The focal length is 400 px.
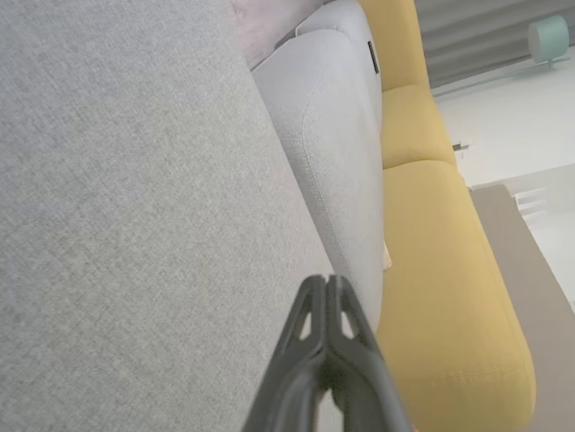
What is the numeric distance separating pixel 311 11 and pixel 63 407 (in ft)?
9.918

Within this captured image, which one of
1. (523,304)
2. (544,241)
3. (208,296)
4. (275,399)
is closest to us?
(275,399)

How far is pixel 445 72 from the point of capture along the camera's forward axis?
3.551 m

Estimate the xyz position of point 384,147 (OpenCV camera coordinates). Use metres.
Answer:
(0.473, -0.332, 1.921)

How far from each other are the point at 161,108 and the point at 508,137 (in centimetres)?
249.6

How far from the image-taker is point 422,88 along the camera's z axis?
263.1 centimetres

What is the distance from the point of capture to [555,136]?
209.6 cm

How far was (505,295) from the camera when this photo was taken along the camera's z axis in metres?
1.015

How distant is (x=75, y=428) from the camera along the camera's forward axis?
0.471 feet

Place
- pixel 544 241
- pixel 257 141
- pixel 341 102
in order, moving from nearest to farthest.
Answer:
pixel 257 141 < pixel 341 102 < pixel 544 241

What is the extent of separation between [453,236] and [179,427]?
116.0 cm

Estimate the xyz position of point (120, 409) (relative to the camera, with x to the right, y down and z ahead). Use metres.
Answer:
(-0.069, 0.079, 0.161)

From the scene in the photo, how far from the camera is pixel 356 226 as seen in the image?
797mm

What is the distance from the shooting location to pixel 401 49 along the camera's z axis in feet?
8.812

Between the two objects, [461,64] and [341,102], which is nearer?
[341,102]

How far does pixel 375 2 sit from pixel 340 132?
7.250 ft

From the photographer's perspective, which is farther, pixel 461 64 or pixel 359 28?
pixel 461 64

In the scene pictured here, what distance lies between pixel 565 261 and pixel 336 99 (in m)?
1.460

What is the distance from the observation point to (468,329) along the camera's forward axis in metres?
0.878

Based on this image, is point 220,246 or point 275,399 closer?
point 275,399

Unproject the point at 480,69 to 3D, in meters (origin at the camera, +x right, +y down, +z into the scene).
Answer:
(1.718, -1.309, 3.484)

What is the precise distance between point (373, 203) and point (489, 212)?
101.8 cm

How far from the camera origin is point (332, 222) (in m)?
0.722
